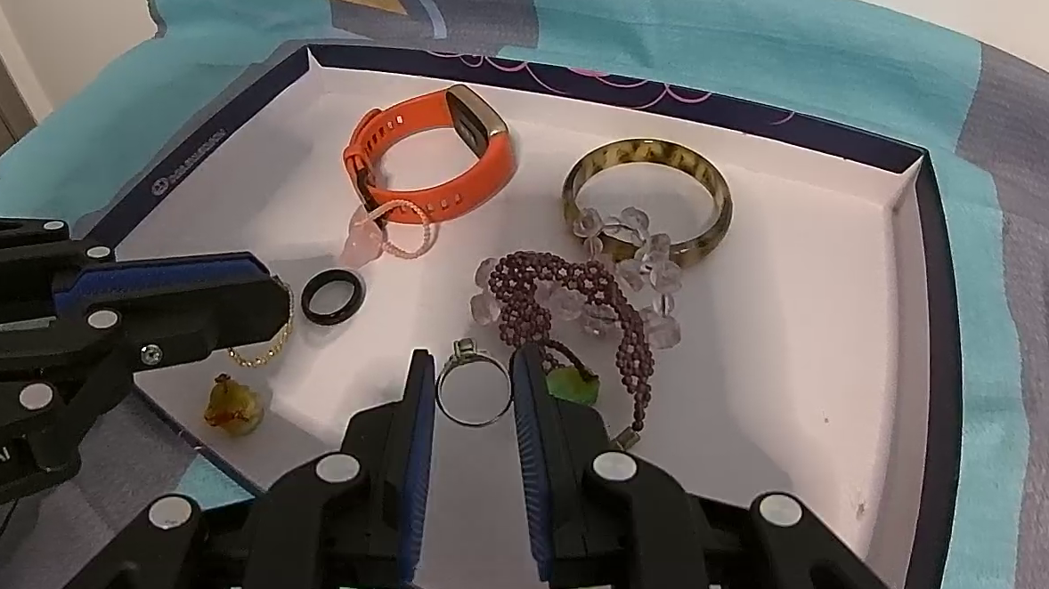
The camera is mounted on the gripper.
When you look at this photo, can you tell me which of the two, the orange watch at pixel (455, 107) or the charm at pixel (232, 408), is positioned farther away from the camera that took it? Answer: The orange watch.
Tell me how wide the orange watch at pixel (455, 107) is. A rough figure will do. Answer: 61 mm.
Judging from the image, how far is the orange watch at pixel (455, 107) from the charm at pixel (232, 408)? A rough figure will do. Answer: 145 mm.
